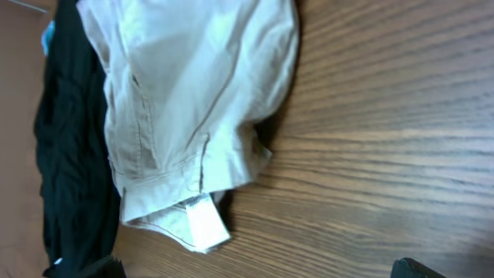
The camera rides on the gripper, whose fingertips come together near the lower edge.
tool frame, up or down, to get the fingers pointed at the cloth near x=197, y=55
Up.
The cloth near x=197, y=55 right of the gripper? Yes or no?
No.
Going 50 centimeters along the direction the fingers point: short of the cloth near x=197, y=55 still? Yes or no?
No.
